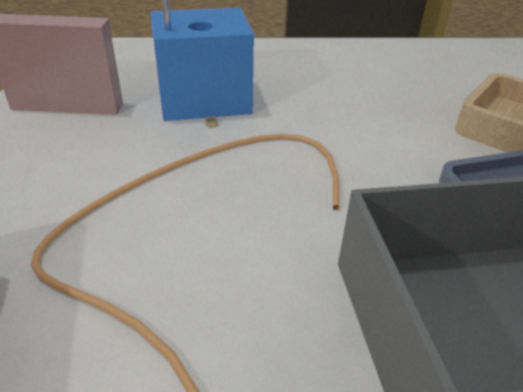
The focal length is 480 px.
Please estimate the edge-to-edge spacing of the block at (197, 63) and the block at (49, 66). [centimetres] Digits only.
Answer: 3
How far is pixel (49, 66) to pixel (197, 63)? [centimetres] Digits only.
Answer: 12
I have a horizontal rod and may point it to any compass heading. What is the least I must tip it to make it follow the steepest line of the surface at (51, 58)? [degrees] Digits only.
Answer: 90
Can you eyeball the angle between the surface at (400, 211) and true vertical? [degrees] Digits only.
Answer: 0
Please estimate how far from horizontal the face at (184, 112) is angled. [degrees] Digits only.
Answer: 90
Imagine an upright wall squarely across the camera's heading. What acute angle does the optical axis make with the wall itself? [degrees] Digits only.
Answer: 51
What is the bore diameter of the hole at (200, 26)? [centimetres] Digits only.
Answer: 2
